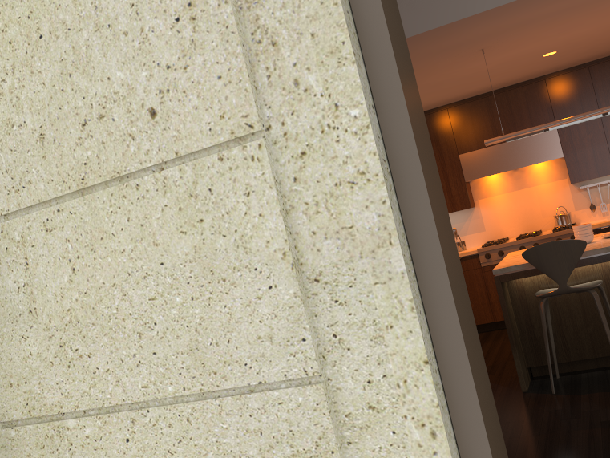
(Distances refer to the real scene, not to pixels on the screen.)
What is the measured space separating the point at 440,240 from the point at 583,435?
3.09 m

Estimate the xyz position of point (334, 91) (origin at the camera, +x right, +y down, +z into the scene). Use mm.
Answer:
(61, -283, 1467)

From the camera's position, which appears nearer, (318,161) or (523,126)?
(318,161)

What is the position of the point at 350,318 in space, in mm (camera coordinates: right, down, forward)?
(96, 188, 1491)

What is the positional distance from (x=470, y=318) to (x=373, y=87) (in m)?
0.54

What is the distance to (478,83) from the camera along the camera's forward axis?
732cm

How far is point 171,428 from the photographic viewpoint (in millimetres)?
1668

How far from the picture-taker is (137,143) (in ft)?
5.39

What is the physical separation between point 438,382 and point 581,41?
5.74m

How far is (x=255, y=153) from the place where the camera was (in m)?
1.52

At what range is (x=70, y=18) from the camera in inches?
66.7

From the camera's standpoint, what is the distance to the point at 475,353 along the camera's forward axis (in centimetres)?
153

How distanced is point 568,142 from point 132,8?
694cm

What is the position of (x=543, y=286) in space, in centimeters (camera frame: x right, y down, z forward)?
(178, 43, 537)

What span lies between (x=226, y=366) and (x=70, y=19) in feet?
2.96

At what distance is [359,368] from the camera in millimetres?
1491

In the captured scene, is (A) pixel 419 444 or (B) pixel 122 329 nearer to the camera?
(A) pixel 419 444

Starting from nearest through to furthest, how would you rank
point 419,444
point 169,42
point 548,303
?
1. point 419,444
2. point 169,42
3. point 548,303

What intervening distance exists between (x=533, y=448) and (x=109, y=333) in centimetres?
305

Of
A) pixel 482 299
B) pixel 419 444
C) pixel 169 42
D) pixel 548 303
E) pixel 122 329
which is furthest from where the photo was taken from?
pixel 482 299

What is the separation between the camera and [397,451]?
1.47m

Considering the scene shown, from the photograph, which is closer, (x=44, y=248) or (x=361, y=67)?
(x=361, y=67)

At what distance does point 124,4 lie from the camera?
1.63 meters
